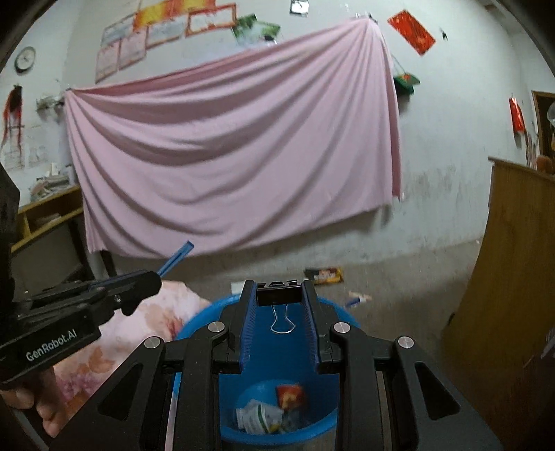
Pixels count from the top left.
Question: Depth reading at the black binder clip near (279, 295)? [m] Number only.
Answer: 0.118

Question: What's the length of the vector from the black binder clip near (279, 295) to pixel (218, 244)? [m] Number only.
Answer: 0.939

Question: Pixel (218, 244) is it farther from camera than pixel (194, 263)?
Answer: no

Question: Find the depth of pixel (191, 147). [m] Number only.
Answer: 0.890

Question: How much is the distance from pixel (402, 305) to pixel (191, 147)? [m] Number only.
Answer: 1.249

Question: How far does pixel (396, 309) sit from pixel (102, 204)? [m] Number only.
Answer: 1.587

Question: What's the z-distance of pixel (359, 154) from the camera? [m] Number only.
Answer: 0.931

